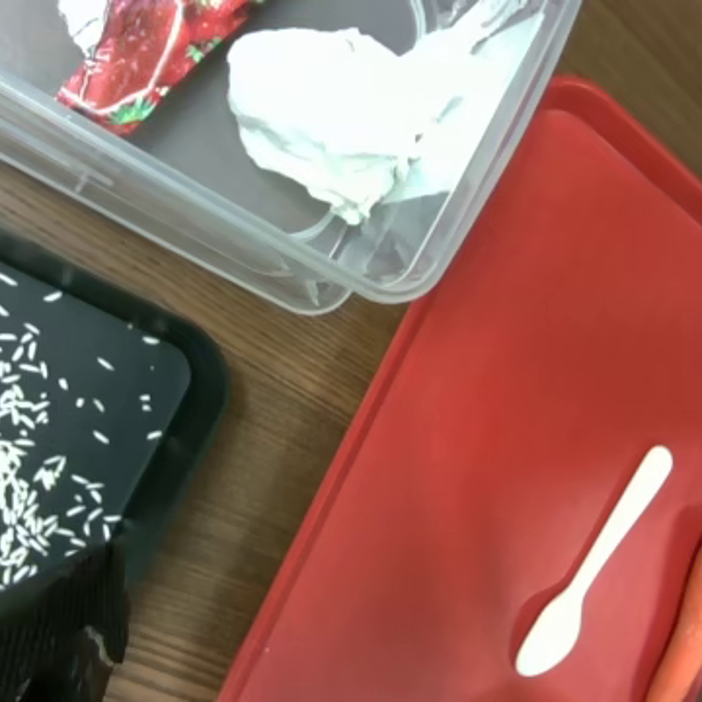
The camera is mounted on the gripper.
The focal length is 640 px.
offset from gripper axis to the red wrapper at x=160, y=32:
108 mm left and 77 mm up
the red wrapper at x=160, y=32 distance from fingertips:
244 mm
